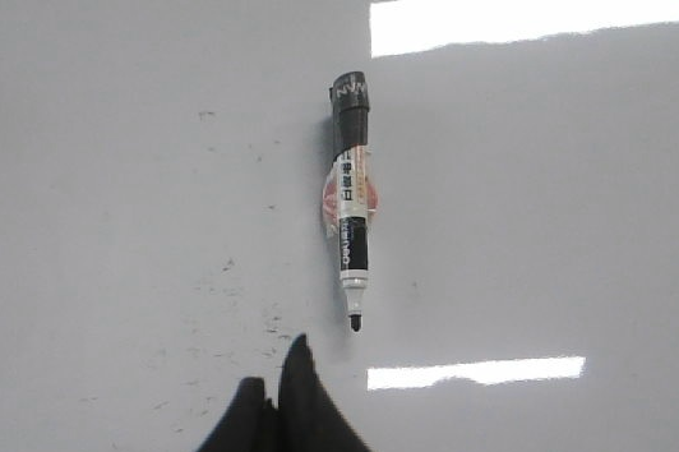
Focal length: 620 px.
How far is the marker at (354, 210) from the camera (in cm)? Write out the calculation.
Physical size ≈ 13.7 cm
Endpoints: (348, 73), (360, 327)
Apparent size = √((360 - 348)² + (327 - 73)²) = 254 px
Distance from the camera = focal length · physical size / apparent size = 620 · 13.7 / 254 = 33.4 cm
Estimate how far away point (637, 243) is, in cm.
33.7
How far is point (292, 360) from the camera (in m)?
0.12
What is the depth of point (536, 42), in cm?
36.7
